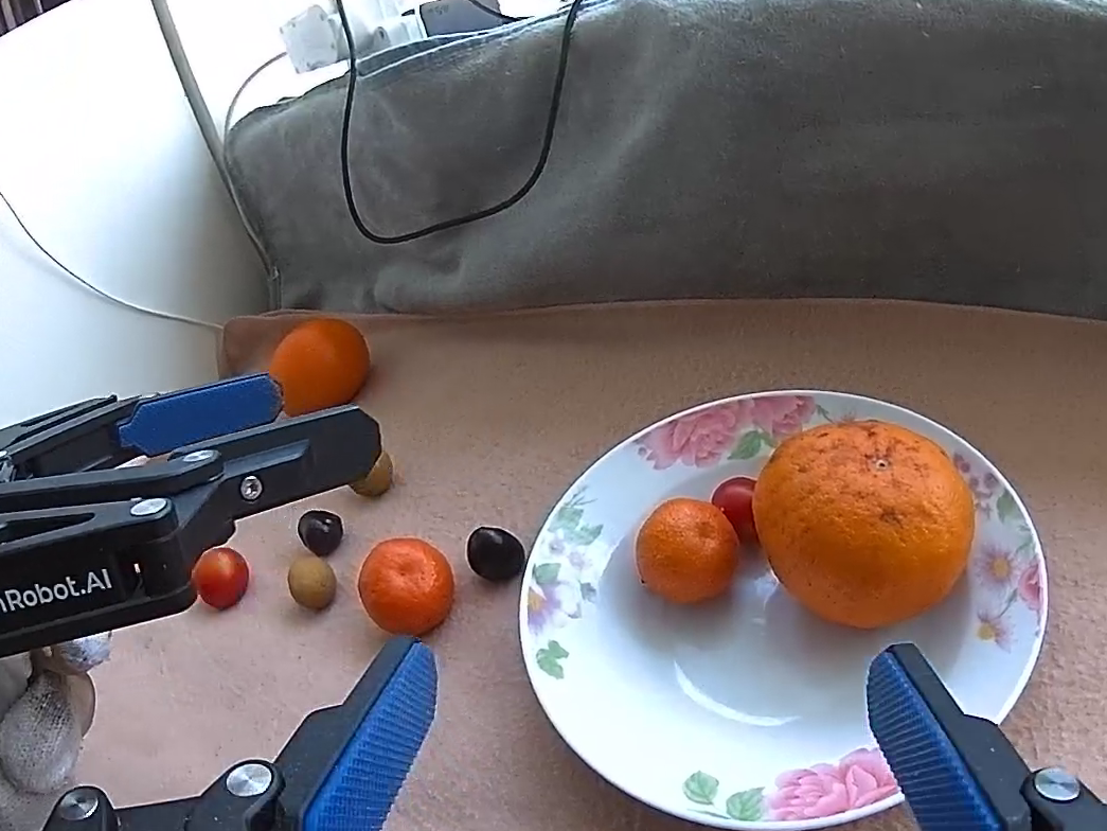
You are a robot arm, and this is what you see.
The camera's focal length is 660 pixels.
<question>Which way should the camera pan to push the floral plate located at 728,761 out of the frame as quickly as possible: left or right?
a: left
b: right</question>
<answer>a: left</answer>
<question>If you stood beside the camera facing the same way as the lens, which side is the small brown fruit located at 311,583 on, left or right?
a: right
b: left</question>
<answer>b: left</answer>
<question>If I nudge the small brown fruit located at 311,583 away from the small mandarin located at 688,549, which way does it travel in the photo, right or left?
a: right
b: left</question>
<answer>b: left</answer>
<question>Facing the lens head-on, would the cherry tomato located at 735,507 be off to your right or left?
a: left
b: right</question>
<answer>a: left</answer>
